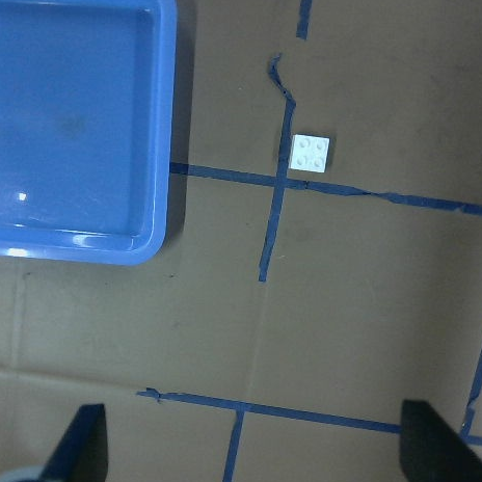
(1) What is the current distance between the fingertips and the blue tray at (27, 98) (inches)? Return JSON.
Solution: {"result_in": 16.3}
